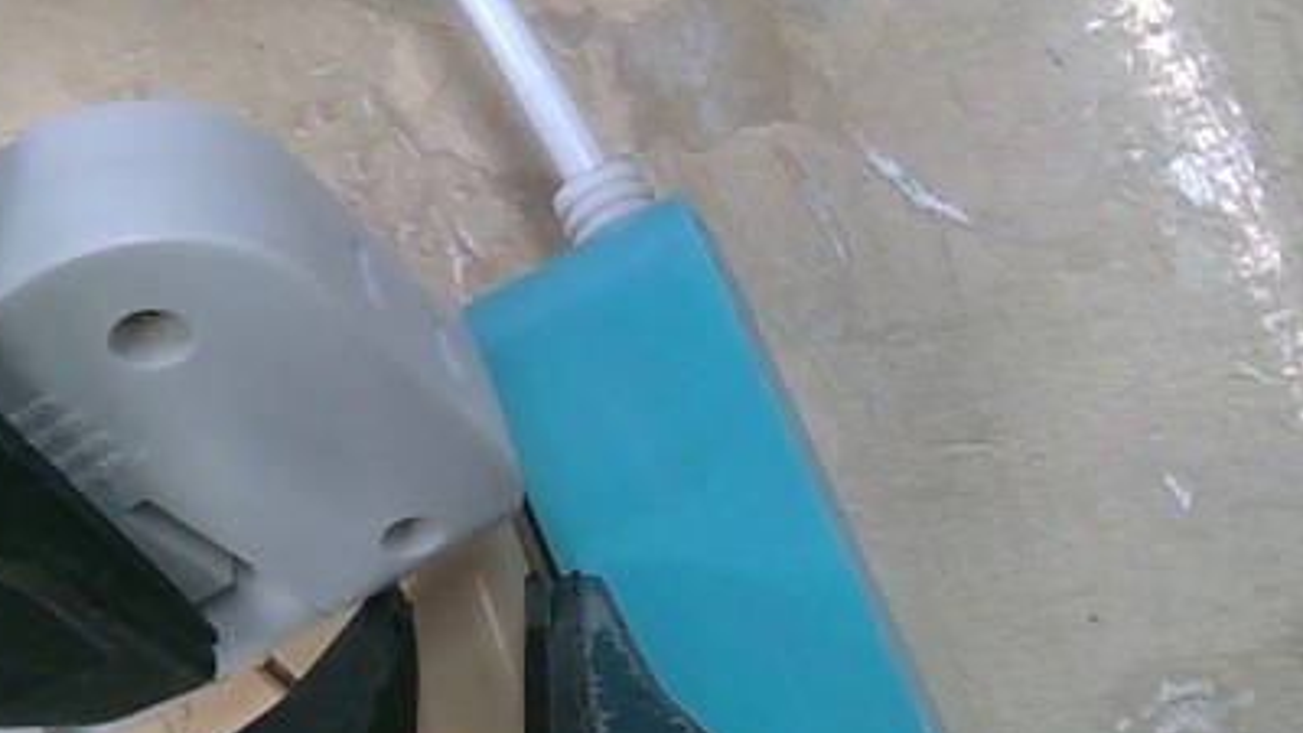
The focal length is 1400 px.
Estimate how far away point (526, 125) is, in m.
0.220
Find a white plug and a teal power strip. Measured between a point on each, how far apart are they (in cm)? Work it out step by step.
White plug: pixel (141, 278), depth ≈ 9.8 cm
Teal power strip: pixel (669, 467), depth ≈ 15.3 cm
Difference across the image ≈ 4.4 cm
Depth difference = 15.3 − 9.8 = 5.5 cm
Total distance = √(difference across the image² + depth difference²) = √(4.4² + 5.5²) = 7.0 cm
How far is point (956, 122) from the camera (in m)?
0.205
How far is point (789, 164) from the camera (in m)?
0.210
